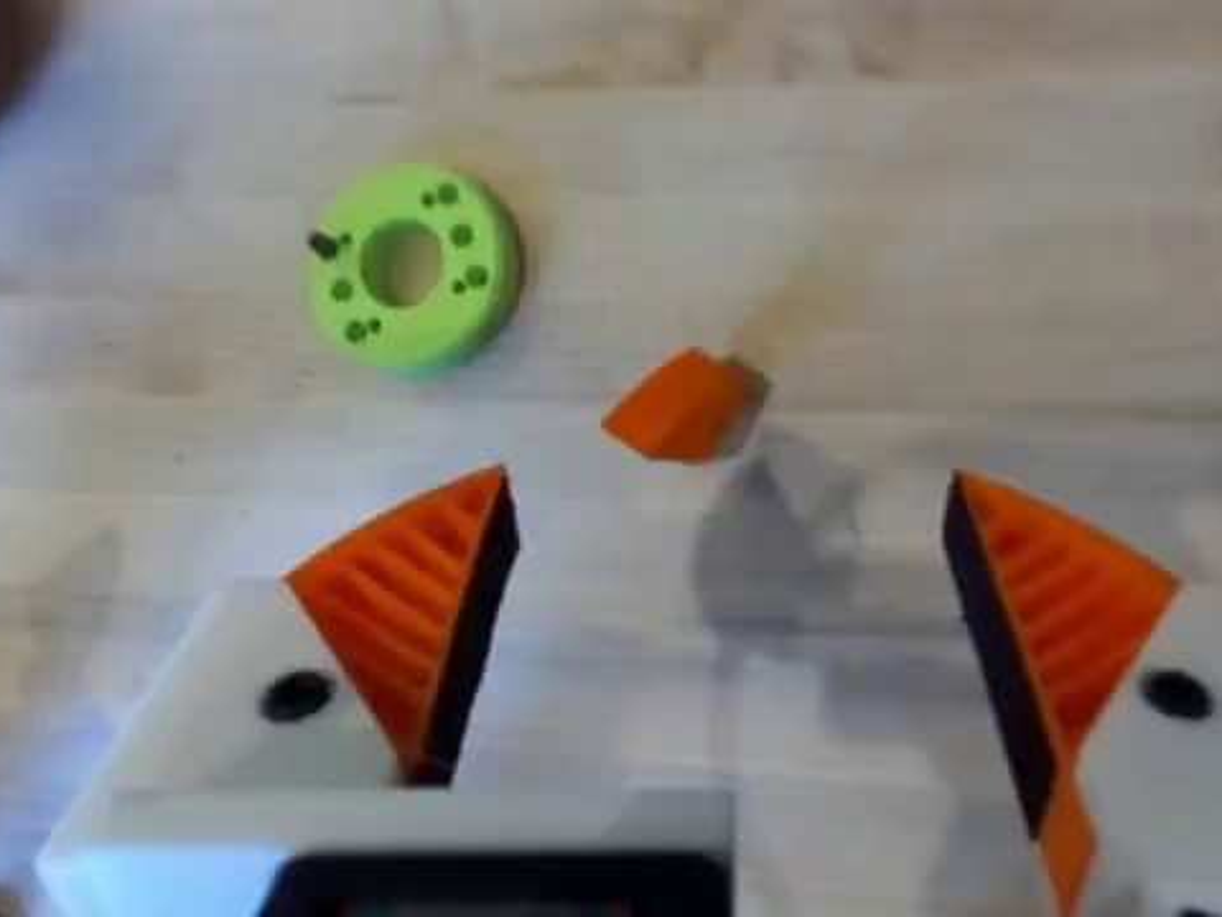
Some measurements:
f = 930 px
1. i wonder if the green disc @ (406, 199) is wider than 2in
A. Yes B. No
A.
